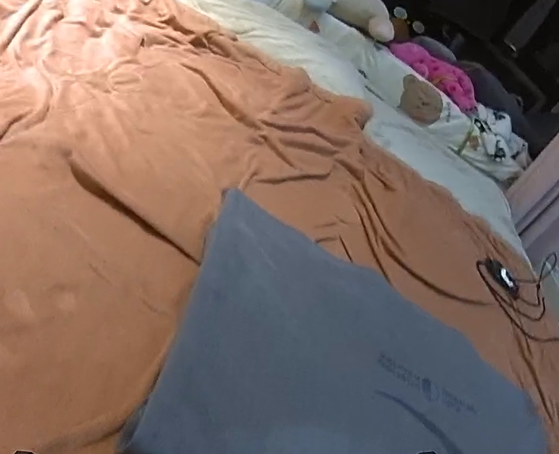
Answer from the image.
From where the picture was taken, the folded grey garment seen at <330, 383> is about 335 millimeters away.
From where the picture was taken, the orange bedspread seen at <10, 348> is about 217 millimeters away.
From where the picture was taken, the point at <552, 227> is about 1637 millimeters away.
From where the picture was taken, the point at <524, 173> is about 1589 millimeters away.
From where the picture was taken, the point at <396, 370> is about 407 millimeters away.
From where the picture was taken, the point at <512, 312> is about 756 millimeters away.
